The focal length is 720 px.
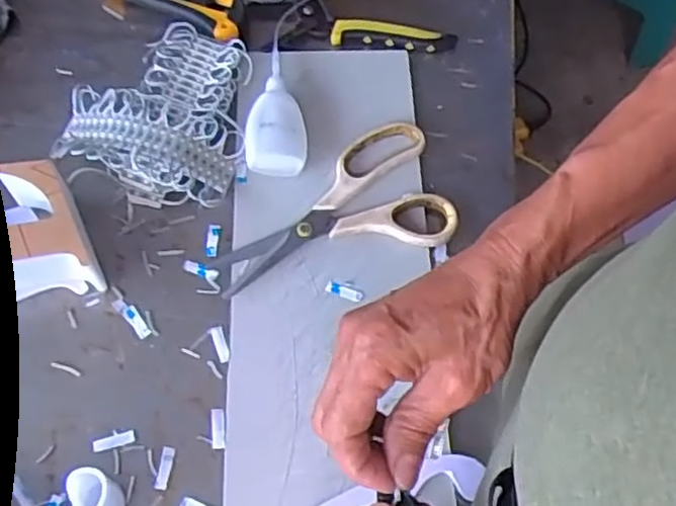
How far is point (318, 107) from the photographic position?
570mm

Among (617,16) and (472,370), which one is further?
(617,16)

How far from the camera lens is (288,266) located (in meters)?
0.496

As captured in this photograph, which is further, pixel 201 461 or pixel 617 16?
pixel 617 16

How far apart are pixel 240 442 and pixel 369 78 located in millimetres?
308

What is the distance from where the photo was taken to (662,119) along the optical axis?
0.345m

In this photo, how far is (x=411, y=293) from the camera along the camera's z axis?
0.346 m

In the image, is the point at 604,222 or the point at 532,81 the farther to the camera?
the point at 532,81

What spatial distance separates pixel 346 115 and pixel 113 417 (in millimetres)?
287

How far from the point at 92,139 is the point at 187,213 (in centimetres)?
8.5

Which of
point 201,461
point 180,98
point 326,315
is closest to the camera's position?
point 201,461

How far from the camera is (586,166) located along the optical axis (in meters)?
0.351

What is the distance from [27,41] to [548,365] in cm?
50.2

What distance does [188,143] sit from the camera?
51.1 centimetres

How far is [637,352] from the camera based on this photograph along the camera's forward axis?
0.802ft

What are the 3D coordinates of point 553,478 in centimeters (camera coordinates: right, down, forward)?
(7.6, 7.9, 25.3)

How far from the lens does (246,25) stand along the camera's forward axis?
0.601 metres

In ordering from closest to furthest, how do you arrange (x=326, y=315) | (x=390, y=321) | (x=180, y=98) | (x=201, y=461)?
(x=390, y=321) → (x=201, y=461) → (x=326, y=315) → (x=180, y=98)

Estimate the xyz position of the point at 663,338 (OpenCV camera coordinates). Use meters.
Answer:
(0.109, 0.029, 0.241)

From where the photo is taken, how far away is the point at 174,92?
540mm

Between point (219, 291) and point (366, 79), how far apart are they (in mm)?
220

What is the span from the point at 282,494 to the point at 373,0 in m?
0.406

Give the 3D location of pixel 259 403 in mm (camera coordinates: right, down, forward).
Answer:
(-50, 96, 456)
